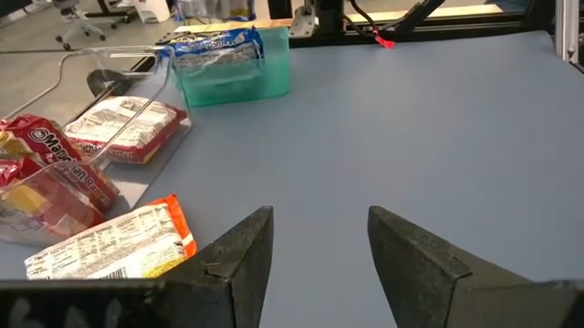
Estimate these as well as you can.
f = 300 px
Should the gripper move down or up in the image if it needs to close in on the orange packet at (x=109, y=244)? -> down
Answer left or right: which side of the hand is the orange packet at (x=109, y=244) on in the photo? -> left
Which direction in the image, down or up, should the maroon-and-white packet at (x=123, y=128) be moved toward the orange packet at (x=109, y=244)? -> down
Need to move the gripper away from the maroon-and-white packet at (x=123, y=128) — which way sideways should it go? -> right
